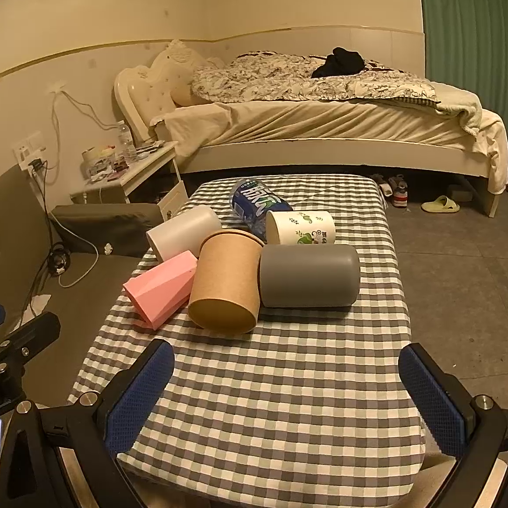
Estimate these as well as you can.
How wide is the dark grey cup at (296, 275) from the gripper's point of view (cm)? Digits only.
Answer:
6.5
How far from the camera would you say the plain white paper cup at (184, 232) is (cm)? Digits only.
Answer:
35.2
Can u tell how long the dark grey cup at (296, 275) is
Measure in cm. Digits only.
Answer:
10.0
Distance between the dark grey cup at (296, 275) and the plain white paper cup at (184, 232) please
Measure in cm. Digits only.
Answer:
18.2
